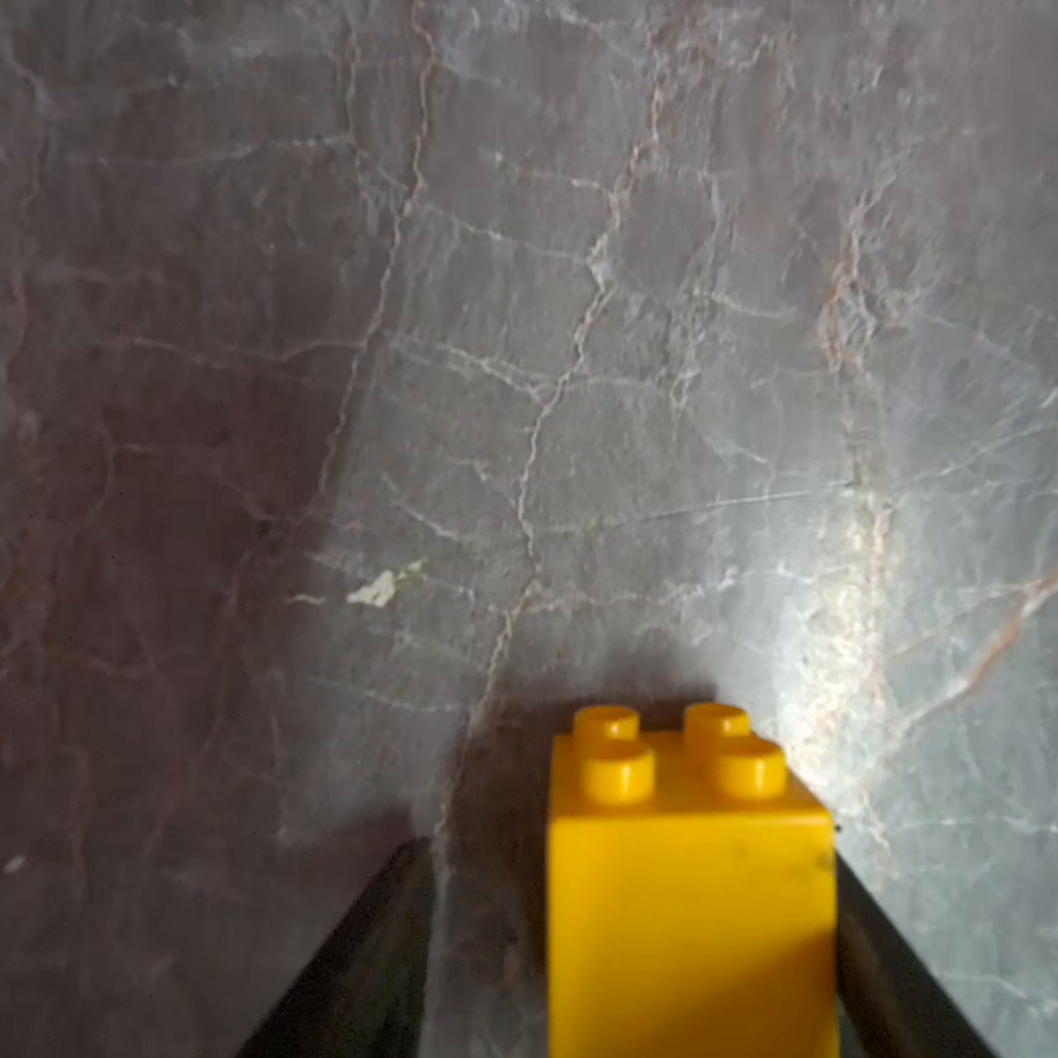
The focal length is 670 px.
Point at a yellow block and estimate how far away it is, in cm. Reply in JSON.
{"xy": [689, 839], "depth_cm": 7.3}
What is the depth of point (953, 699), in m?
0.108
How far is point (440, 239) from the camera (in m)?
0.106
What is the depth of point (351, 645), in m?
0.102
